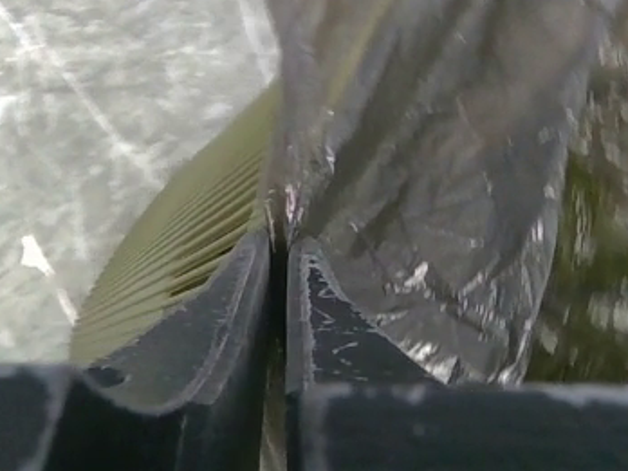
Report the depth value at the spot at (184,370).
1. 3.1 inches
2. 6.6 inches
1
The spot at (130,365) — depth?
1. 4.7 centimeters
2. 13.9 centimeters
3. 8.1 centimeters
3
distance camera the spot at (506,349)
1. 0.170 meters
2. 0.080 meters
1
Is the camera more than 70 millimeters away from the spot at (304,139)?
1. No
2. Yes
2
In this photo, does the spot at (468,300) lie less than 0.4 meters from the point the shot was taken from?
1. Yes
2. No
1
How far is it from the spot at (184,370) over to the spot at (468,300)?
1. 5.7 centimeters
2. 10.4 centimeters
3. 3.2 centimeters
2
